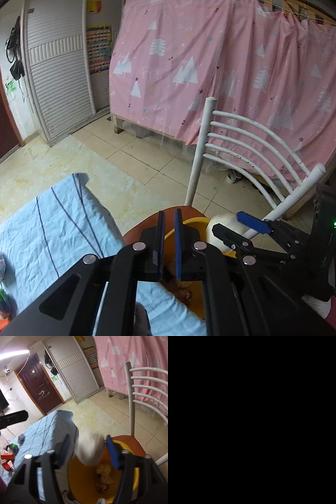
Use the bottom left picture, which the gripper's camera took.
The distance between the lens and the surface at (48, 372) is 194 centimetres.
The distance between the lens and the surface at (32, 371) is 173 centimetres.
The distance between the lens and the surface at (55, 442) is 23 centimetres.
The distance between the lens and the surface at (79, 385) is 188 centimetres.
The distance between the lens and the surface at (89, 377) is 184 centimetres.
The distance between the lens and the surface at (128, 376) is 26 centimetres.
